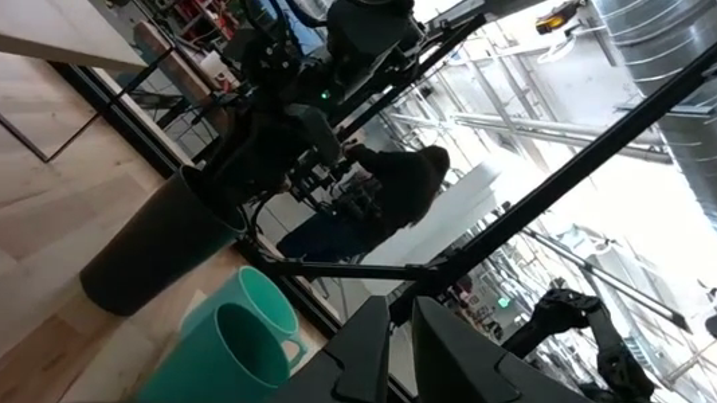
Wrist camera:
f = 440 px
Along the gripper's own axes, the teal cup @ (224, 367) is offset from the fingertips by 0.10 m to the left, 0.12 m down and 0.14 m forward.
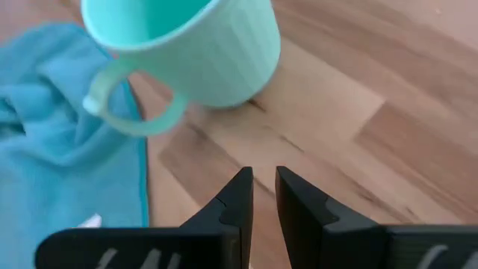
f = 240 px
Along the gripper's own axes, the light turquoise mug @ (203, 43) is offset from the fingertips by 0.03 m to the left, 0.06 m up and 0.01 m forward.
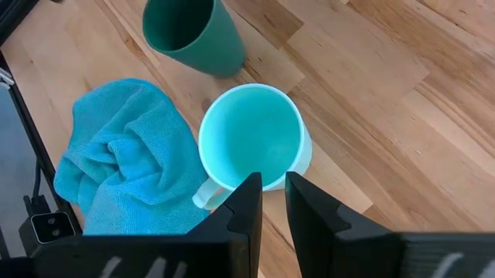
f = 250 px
Along the gripper's own axes, the teal cup @ (189, 31) is offset from the fingertips by 0.08 m to the left, 0.07 m up and 0.20 m forward.
